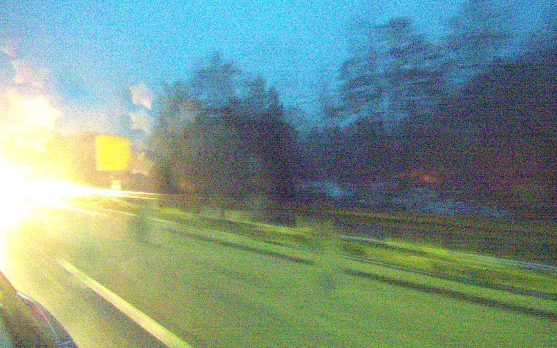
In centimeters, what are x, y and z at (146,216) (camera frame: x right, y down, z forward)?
(-475, 157, 1079)

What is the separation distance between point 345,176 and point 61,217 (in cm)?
2887

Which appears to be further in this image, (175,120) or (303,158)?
(303,158)

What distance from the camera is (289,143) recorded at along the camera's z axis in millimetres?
61075

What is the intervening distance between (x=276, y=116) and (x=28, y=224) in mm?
39012

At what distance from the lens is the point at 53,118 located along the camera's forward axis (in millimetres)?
15989

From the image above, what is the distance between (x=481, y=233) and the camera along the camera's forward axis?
4.47 meters

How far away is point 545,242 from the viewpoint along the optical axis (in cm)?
403

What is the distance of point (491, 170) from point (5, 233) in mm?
33656

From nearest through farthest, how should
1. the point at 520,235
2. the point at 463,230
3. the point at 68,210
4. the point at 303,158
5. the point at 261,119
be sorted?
1. the point at 520,235
2. the point at 463,230
3. the point at 68,210
4. the point at 261,119
5. the point at 303,158

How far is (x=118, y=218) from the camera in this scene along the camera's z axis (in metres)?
10.5

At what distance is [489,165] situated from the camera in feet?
91.3

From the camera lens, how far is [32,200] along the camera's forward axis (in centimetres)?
1594

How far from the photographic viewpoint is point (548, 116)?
25674 millimetres

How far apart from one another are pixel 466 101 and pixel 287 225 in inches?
1211

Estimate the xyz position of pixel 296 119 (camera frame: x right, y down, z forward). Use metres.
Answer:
(5.86, -13.88, 77.02)

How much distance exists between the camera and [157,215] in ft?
34.8

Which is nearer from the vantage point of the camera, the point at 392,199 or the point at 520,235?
the point at 520,235

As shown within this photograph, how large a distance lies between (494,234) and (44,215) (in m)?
14.7

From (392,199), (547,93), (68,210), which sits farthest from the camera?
(392,199)

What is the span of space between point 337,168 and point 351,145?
2.99 m

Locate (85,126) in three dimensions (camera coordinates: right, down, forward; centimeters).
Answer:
(-1077, -261, 1653)

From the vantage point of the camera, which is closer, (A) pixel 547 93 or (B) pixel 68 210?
(B) pixel 68 210
